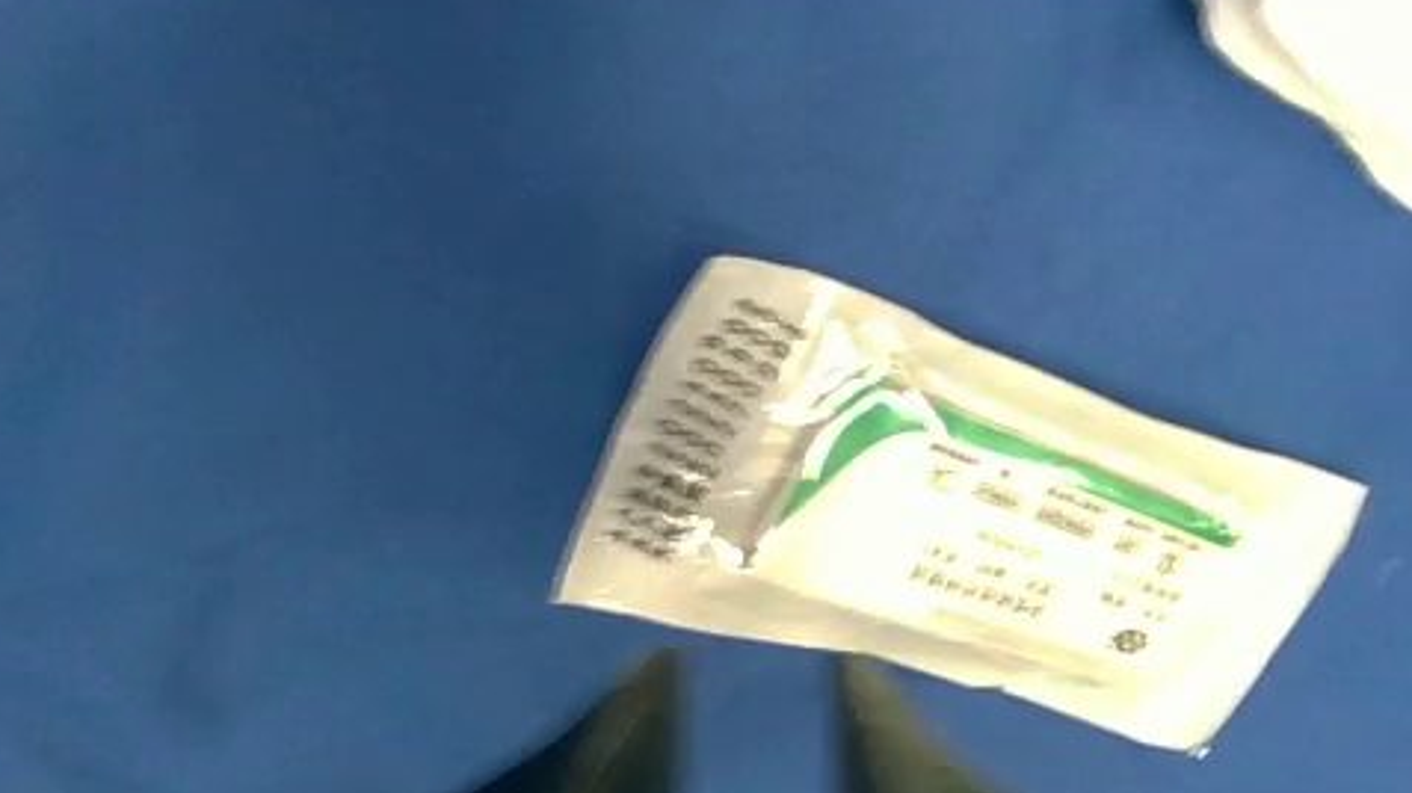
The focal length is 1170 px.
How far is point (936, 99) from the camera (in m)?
0.153
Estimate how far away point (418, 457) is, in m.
0.160
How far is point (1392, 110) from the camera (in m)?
0.157
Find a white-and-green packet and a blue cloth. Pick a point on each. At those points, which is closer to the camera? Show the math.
White-and-green packet: pixel (836, 477), depth ≈ 17.5 cm
Blue cloth: pixel (309, 152), depth ≈ 13.7 cm
Compare the depths: 13.7 < 17.5
Closer to the camera: blue cloth
